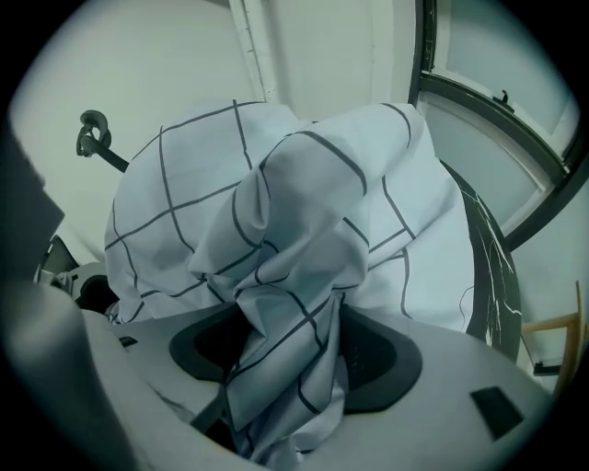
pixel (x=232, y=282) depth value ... 8.4 cm
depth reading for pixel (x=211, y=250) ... 8.0 cm
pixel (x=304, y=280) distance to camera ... 8.3 cm
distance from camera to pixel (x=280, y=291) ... 8.1 cm
